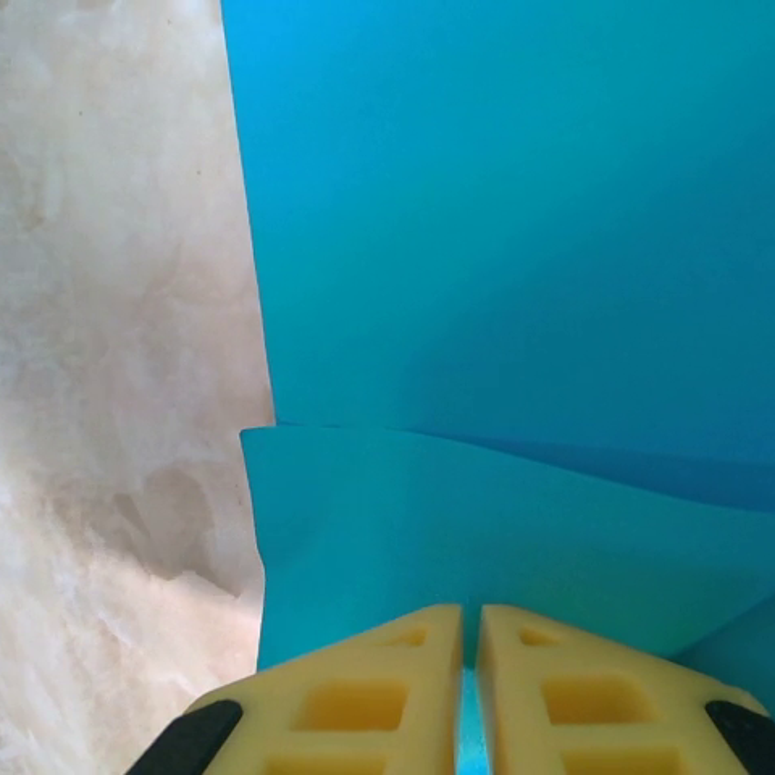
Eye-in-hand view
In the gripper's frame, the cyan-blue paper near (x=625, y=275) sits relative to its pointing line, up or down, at 5.4 centimetres up.
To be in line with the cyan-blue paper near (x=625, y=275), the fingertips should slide 1.6 centimetres right.
